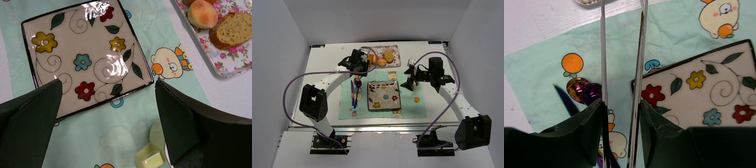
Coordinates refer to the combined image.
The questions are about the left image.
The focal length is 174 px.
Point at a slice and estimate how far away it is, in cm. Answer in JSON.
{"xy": [235, 29], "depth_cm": 37.4}
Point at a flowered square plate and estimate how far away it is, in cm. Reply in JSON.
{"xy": [85, 53], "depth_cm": 34.8}
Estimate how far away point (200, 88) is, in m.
0.355
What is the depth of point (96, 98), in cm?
31.7
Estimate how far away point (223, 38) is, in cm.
36.5
